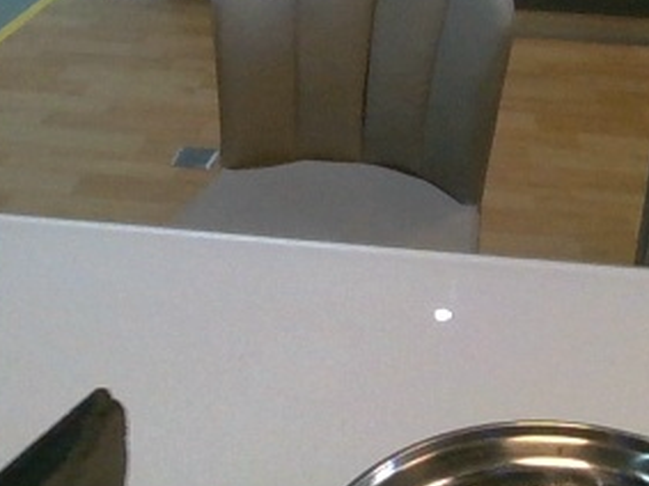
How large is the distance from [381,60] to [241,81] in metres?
0.231

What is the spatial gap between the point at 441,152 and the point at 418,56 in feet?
0.520

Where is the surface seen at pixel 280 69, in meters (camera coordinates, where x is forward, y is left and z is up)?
(1.515, 0.072, 0.286)

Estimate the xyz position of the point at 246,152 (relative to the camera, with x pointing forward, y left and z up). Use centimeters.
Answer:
(155.3, 13.2, 15.4)

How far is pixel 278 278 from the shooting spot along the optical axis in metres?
0.765

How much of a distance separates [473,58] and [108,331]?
2.797 ft

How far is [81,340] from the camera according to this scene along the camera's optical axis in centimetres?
69.1

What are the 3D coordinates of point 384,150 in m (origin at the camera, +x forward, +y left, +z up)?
(1.574, -0.102, 0.160)

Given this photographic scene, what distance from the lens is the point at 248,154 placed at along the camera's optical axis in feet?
5.110

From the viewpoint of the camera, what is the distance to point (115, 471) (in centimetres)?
9.8

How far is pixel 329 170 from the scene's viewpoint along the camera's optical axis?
5.141 ft

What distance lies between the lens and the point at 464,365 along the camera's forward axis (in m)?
0.677

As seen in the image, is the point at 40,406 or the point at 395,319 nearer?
the point at 40,406

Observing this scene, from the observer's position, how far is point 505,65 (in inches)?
53.63

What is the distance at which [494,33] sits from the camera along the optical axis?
52.55 inches

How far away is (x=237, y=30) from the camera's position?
1.446m

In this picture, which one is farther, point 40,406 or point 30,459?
point 40,406

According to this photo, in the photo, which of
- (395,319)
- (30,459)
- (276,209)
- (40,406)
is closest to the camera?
(30,459)

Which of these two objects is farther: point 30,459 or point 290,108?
point 290,108

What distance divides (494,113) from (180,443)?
3.081ft

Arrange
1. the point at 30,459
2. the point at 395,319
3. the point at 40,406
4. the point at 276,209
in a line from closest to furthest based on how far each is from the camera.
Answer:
the point at 30,459 → the point at 40,406 → the point at 395,319 → the point at 276,209

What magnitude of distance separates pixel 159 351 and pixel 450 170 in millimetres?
879

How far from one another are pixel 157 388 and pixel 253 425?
0.079 metres
